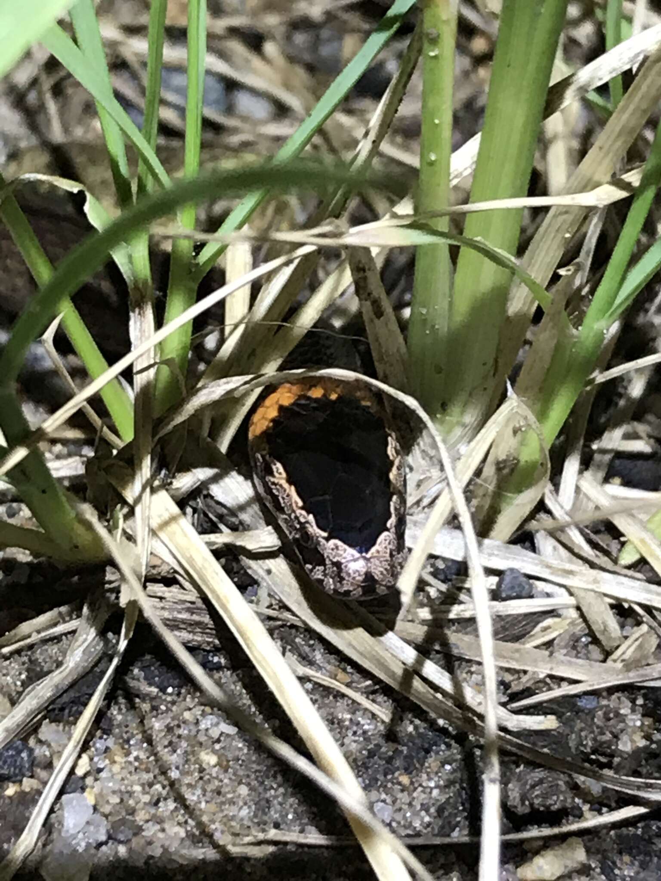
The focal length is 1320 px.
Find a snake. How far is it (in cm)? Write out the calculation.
Location: (332, 481)
Edge pixels: (299, 380), (371, 597)
Size in pixels = √((371 - 299)² + (597 - 380)²) = 229 px
Real size ≈ 1.9 cm
Depth = focal length · real size / size in pixels = 1320 · 1.9 / 229 = 11.0 cm
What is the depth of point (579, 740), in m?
0.111
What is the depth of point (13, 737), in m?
0.108
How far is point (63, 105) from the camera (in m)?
0.142
